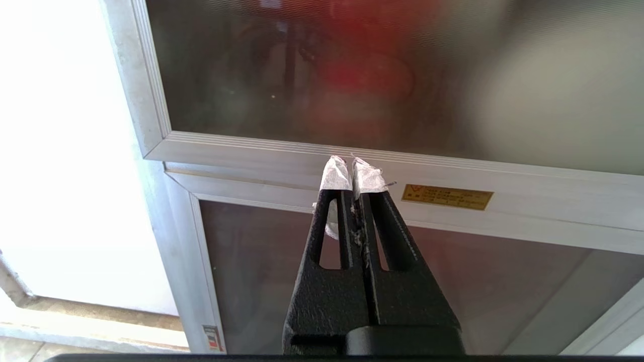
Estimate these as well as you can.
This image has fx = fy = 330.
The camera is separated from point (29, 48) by 0.507 metres.
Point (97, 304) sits 0.982 metres from the camera.
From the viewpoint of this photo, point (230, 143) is 0.323 metres away.
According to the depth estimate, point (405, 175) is 0.317 metres from the camera.
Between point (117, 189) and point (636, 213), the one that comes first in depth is point (636, 213).
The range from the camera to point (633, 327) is 0.421 metres.
